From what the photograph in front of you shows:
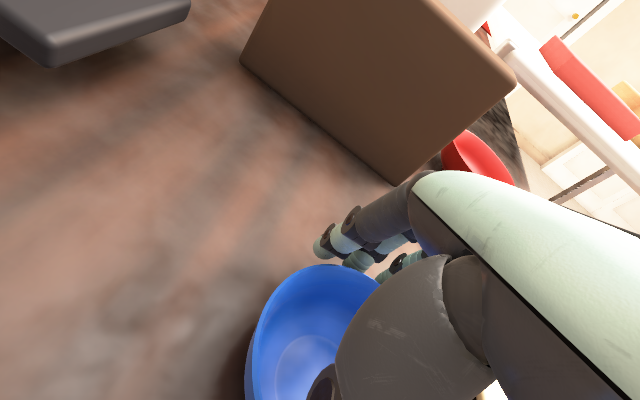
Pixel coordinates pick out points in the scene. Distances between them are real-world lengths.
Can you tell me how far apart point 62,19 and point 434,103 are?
23.3 centimetres

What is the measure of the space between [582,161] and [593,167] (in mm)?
127

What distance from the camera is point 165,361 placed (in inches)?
5.94

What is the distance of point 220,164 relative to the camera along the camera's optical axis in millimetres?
230

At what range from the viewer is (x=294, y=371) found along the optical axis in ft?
0.566

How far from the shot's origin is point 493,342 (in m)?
0.061

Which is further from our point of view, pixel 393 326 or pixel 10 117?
pixel 10 117

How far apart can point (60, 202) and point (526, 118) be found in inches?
166.92

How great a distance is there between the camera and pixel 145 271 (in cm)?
16.7

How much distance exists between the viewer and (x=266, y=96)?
0.993 ft

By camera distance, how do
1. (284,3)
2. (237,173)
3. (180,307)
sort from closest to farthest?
1. (180,307)
2. (237,173)
3. (284,3)

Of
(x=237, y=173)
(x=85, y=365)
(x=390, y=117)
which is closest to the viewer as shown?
(x=85, y=365)

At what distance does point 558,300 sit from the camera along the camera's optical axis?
54 millimetres

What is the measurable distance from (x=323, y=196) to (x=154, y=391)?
0.540 ft

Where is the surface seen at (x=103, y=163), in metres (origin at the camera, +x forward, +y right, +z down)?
(0.185, -0.111, -0.019)

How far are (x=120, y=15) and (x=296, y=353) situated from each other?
19.1 centimetres

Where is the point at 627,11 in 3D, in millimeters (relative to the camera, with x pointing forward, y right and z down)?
(2968, 2526, -1548)

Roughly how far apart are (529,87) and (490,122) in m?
0.156

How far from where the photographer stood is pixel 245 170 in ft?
0.787

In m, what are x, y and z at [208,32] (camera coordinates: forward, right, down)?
(0.308, -0.095, -0.143)

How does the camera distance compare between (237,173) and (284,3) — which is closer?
(237,173)

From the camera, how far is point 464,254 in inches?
3.26

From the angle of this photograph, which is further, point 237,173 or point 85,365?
point 237,173
